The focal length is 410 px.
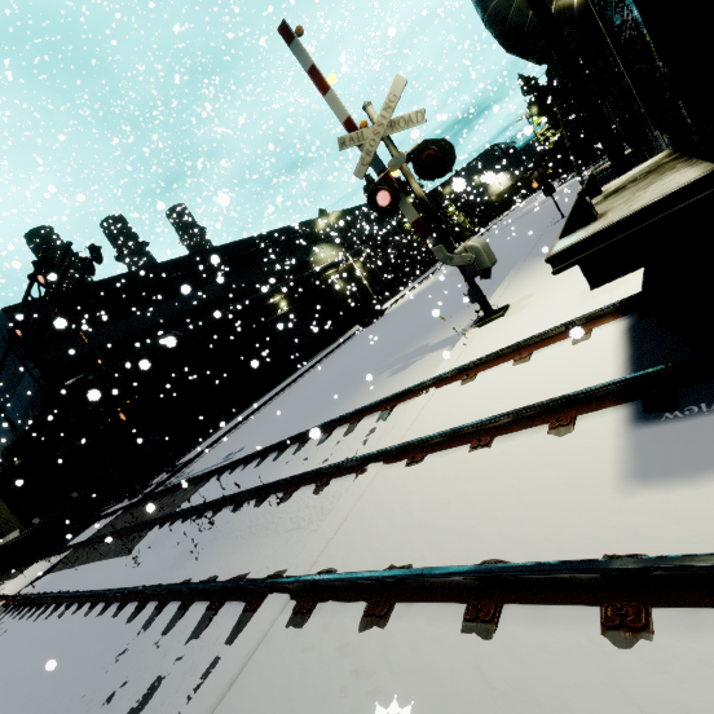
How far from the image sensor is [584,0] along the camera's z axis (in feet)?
22.0

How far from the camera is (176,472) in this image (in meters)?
18.6

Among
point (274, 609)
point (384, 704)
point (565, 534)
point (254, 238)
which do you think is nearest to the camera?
point (384, 704)

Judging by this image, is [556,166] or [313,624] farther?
[556,166]

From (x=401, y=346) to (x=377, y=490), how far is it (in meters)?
10.4

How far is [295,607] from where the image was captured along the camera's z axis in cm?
342

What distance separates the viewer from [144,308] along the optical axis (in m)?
24.8

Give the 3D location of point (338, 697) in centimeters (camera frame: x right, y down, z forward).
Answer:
(-12, 205, 241)

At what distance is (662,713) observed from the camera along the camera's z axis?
1.56 metres

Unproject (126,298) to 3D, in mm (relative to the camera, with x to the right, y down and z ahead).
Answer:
(-13804, -3467, 24261)

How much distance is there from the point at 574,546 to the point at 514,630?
0.64m

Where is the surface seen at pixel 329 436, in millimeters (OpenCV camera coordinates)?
(-589, 1654, 8447)

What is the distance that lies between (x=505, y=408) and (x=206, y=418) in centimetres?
2327

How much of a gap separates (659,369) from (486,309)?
5.93 m

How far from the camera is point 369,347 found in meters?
20.1

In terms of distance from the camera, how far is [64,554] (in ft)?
49.3

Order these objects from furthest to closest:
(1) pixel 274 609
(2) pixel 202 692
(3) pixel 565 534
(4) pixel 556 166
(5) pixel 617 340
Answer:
(4) pixel 556 166 > (5) pixel 617 340 > (1) pixel 274 609 > (2) pixel 202 692 > (3) pixel 565 534

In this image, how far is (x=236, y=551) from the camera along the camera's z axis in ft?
18.6

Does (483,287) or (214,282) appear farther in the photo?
(214,282)

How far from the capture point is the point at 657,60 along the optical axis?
7.99 feet

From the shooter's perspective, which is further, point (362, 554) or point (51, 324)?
point (51, 324)

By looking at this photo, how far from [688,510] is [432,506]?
1890 mm

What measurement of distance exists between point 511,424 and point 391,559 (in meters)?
1.76
